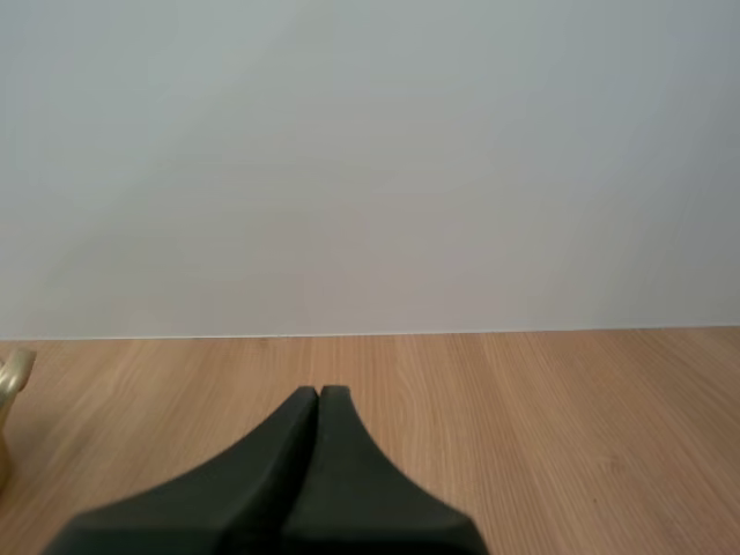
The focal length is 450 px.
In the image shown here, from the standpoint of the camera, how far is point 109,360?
421 millimetres

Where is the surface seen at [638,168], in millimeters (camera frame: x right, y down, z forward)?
(224, -96, 374)

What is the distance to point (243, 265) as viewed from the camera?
416 mm

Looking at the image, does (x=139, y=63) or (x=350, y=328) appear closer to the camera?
(x=139, y=63)

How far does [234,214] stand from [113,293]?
5.94 inches

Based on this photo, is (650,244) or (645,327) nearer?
(650,244)

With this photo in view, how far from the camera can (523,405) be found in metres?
0.35

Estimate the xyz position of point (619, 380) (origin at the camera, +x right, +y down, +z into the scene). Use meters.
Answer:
(0.208, 0.084, 0.376)

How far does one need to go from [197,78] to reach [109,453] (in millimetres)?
286

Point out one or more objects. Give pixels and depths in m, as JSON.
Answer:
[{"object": "pot handle", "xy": [13, 371], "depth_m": 0.255}]

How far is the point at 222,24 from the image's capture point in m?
0.33

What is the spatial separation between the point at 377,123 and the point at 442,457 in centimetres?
25.7

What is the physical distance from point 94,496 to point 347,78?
34.0 cm

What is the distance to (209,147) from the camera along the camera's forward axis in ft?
1.20

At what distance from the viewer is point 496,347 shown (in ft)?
1.40

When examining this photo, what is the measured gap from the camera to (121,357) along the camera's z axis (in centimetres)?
42.5

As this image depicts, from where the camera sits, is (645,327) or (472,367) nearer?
(472,367)

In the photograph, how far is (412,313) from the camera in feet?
1.44
